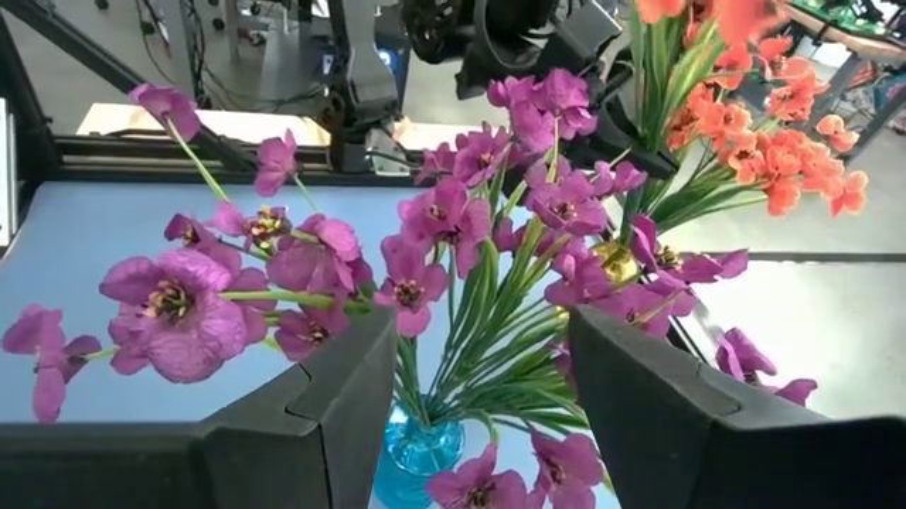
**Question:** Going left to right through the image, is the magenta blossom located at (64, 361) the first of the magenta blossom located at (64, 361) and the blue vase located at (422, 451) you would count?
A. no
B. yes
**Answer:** B. yes

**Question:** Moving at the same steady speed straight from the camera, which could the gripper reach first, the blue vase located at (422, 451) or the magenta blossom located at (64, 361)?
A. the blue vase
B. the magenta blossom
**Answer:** B. the magenta blossom

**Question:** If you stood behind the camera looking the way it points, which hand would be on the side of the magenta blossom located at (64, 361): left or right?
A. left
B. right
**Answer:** A. left

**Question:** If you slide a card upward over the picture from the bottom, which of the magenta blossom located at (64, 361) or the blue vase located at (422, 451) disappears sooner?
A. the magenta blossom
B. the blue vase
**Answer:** B. the blue vase

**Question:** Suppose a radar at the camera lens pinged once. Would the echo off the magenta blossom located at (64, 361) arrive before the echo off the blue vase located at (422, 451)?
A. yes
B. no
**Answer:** A. yes

